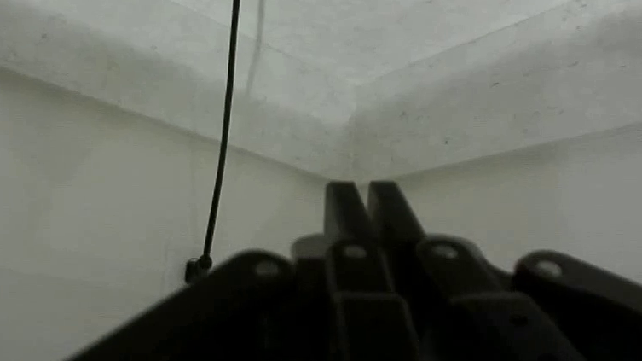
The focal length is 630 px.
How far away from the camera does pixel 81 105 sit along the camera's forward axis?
0.665 metres

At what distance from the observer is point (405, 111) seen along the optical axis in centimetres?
85.5

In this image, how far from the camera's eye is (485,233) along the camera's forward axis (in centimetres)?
73.4

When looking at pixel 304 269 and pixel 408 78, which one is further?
pixel 408 78

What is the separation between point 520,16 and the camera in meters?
0.745

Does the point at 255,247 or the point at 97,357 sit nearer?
the point at 97,357

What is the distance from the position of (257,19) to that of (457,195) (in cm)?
32.7

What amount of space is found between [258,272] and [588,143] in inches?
24.63

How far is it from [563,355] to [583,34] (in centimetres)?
67.1

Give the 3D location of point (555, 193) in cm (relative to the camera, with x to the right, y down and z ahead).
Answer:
(24.1, 1.3, 68.6)

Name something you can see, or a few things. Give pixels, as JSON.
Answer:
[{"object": "power cord", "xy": [231, 52]}]

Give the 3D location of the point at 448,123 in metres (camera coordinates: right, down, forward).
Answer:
(0.156, -0.072, 0.802)

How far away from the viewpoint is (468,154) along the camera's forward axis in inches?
30.32

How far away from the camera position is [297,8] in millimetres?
753

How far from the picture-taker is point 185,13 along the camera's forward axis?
74.7 centimetres

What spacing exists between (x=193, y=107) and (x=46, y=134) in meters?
0.183

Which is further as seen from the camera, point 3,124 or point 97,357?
point 3,124

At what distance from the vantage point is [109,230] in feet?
2.187
